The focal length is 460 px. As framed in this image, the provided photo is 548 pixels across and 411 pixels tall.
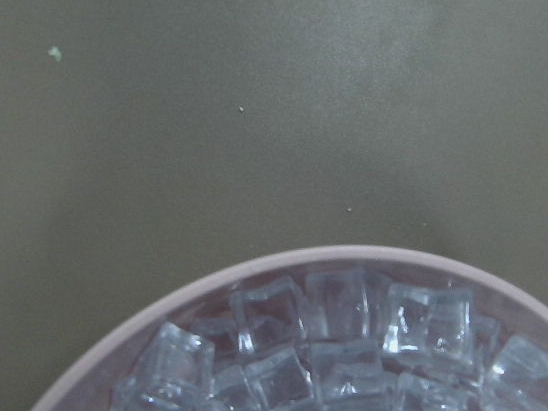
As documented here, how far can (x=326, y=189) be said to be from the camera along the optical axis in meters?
0.223

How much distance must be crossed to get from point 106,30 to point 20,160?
69 mm

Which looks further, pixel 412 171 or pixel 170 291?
pixel 412 171

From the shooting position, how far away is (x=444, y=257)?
233mm

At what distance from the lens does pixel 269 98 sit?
0.220 m

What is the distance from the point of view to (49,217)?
0.200m

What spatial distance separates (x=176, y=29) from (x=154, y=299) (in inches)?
4.88

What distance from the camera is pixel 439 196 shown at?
23.4cm

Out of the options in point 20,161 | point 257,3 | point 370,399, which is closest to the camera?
point 370,399

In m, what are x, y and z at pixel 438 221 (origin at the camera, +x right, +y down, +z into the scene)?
(0.082, 0.008, 0.233)

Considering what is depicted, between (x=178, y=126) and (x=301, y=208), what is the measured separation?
0.226 feet

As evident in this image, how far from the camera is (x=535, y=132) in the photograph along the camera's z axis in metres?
0.246

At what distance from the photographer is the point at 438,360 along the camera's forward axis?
180 millimetres

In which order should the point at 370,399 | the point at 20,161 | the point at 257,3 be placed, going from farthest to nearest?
the point at 257,3
the point at 20,161
the point at 370,399

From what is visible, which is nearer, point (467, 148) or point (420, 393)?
point (420, 393)

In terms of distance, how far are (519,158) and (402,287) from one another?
10.8 cm

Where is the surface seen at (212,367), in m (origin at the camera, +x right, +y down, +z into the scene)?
(-0.024, 0.063, 0.179)

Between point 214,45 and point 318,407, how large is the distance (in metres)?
0.163

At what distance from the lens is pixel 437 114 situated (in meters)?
0.236

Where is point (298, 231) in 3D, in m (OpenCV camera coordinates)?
(0.012, 0.012, 0.220)

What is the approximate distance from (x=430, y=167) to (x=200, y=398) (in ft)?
0.502

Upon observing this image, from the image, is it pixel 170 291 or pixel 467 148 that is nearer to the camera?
pixel 170 291

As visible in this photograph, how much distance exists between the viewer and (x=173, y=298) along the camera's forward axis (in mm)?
205
